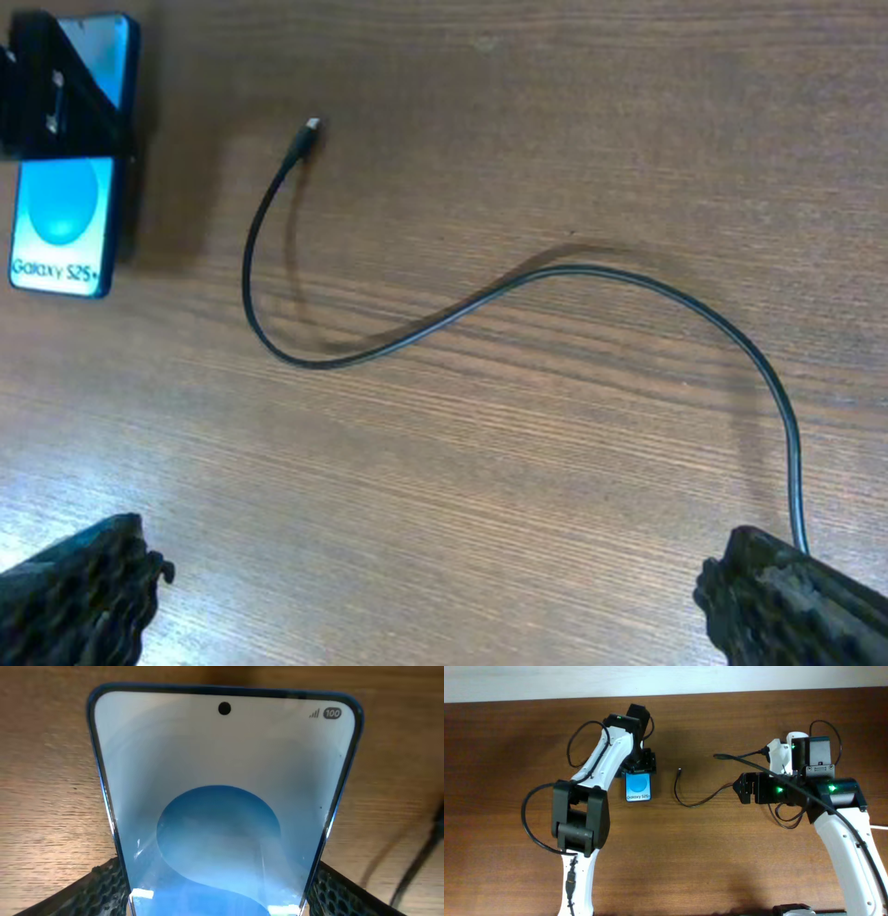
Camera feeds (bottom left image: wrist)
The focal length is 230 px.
In the left-right direction, the phone located at x=222, y=791 is displaced from the claw by 0.1 cm to the right.
